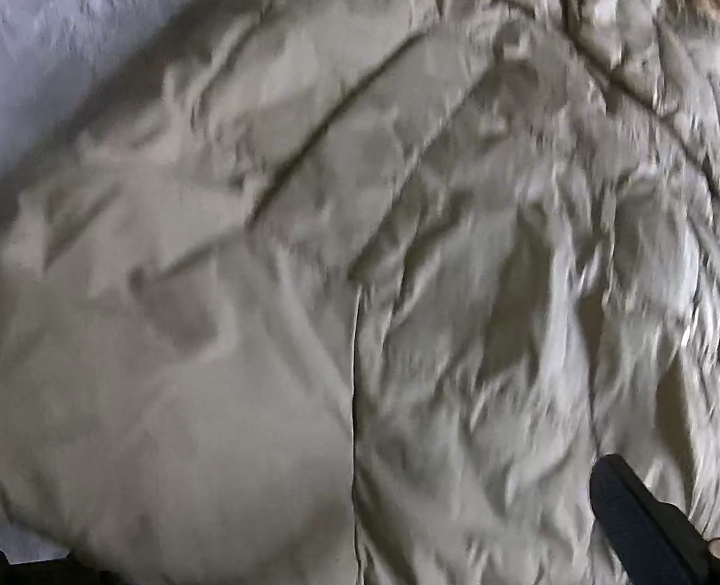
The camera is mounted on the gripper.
pixel (x=391, y=106) distance from pixel (x=79, y=84) (mm)	122
the beige quilted puffer jacket at pixel (x=375, y=244) depth value (mm)	136
camera range to pixel (x=117, y=256) (mm)	96
